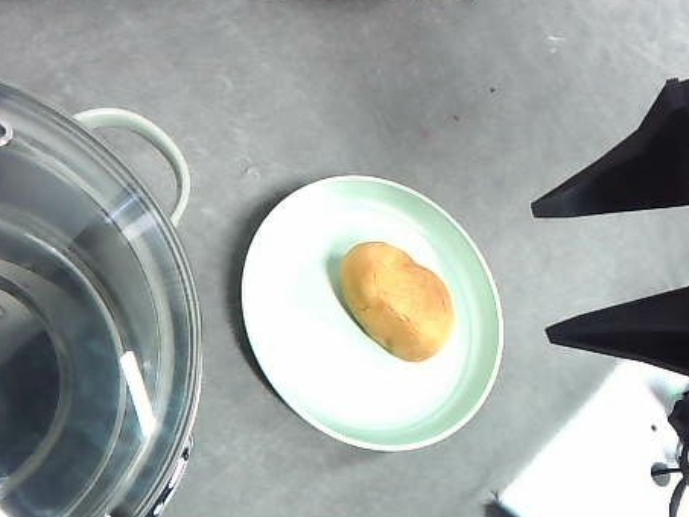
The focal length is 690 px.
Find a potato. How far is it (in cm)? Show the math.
Pixel: (397, 300)
Endpoints: (343, 261), (446, 338)
Apparent span = sqrt((446 - 343)^2 + (338 - 261)^2) = 129 px
Real span ≈ 9.2 cm
Distance = focal length * real span / apparent span = 690 * 9.2 / 129 = 49.2 cm
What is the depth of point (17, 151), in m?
0.313
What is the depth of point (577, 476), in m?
0.541
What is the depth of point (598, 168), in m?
0.298
